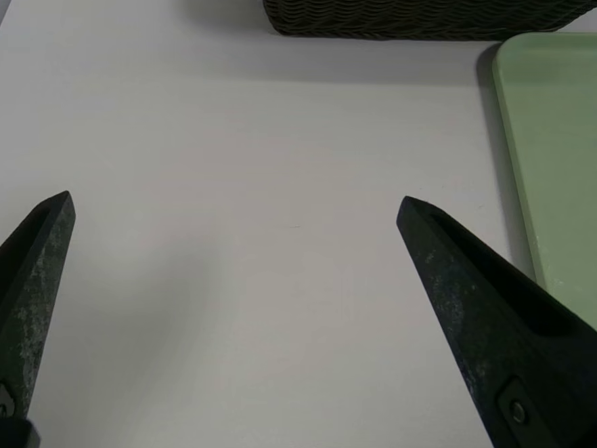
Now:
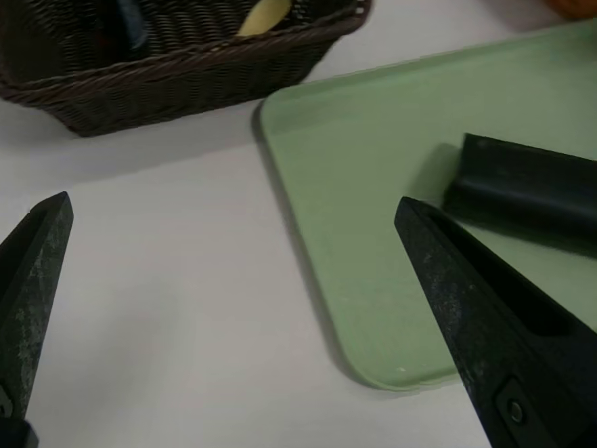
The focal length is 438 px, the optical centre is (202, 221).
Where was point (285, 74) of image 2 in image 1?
[551, 10]
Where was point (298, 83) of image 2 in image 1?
[552, 29]
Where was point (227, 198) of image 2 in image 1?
[435, 136]
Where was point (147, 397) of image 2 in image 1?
[306, 314]
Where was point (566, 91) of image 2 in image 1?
out of view
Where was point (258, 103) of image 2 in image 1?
[493, 44]
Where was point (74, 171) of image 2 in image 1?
[262, 69]
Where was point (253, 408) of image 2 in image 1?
[425, 363]
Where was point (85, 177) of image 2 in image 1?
[274, 77]
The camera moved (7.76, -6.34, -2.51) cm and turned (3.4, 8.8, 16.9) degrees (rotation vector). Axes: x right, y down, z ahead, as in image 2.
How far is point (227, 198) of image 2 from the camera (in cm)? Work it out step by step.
Same point in image 1: (435, 136)
Lens distortion: small
With the camera's turn undone = (435, 136) rotated by (-3.4, -8.8, -16.9) degrees = (325, 117)
Shift in x = 325 - 227 = 98 px
Pixels from centre = 325 - 202 = 123 px
Depth = (focal length · move right - pixels from centre · move ahead) / shift = (438 · 7.76 - 123 · (-2.51)) / 98 = (3398.88 - (-308.73)) / 98 = 3707.61 / 98 = 37.8 cm
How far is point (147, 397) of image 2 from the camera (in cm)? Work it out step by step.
Same point in image 1: (306, 314)
Lens distortion: small
With the camera's turn undone = (306, 314) rotated by (-3.4, -8.8, -16.9) degrees = (264, 314)
Shift in x = 264 - 147 = 117 px
Pixels from centre = 264 - 202 = 62 px
Depth = (focal length · move right - pixels from centre · move ahead) / shift = (438 · 7.76 - 62 · (-2.51)) / 117 = (3398.88 - (-155.62)) / 117 = 3554.5 / 117 = 30.4 cm
